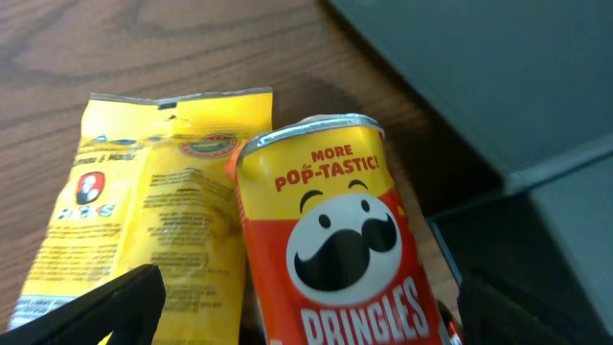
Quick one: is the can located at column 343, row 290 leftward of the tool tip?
Nope
